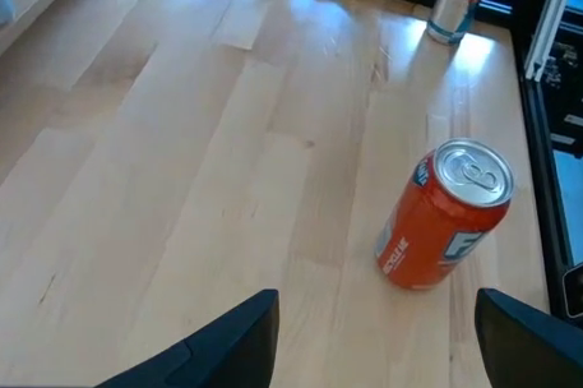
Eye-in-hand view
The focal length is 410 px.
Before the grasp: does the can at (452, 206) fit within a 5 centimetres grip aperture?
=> no
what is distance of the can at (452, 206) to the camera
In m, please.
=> 0.251
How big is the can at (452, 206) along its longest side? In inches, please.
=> 4.8
